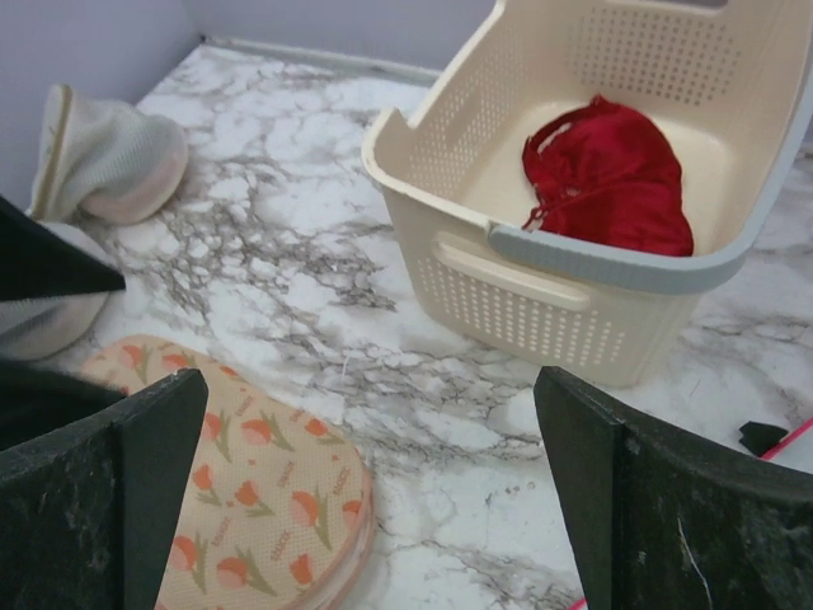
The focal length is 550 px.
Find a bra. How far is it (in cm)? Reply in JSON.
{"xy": [609, 178], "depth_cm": 55.9}
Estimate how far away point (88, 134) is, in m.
0.598
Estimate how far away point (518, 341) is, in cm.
46.2
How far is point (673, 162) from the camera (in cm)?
55.5
